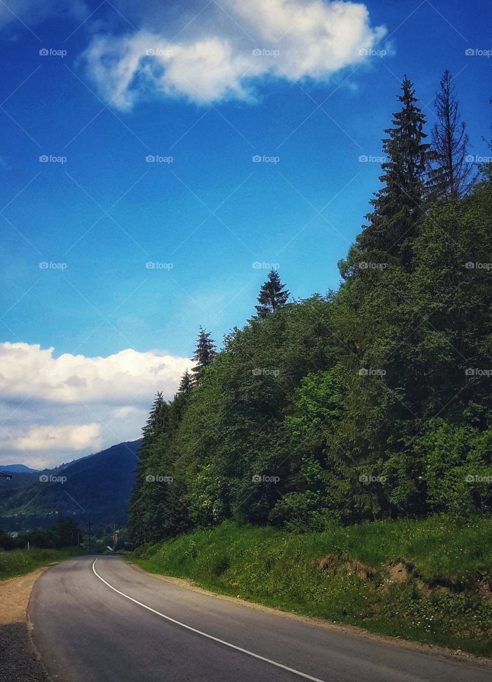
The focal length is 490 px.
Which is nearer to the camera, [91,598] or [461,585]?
[461,585]

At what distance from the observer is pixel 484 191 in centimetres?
2297

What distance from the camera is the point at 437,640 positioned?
453 inches

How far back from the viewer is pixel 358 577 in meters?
17.2

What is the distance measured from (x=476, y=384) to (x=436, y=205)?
29.5 feet

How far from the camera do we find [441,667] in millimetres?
9539

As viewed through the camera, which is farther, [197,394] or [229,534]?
[197,394]

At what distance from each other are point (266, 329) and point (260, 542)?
15.8 metres

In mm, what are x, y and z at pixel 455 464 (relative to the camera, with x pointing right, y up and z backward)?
(7963, -4705, -18484)

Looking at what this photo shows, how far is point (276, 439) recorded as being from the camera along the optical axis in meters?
31.5

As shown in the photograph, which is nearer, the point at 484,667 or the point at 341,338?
the point at 484,667

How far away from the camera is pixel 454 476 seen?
18109 mm

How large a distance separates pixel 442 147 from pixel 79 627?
37018 mm

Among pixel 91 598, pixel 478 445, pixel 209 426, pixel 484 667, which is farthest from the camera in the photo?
pixel 209 426

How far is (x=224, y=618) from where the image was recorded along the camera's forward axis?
49.9 feet

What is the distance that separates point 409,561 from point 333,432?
1132 cm

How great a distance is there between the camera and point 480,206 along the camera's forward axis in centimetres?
2233

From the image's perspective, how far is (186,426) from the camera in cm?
5122

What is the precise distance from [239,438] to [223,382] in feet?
13.8

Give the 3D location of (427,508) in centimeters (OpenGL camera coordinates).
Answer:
(778, -716, -2088)

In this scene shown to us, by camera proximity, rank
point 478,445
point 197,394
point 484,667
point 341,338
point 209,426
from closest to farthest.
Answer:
point 484,667 → point 478,445 → point 341,338 → point 209,426 → point 197,394

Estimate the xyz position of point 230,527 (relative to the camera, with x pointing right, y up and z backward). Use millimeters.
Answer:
(-1052, -12939, -33719)

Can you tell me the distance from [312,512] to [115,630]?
14.6 m
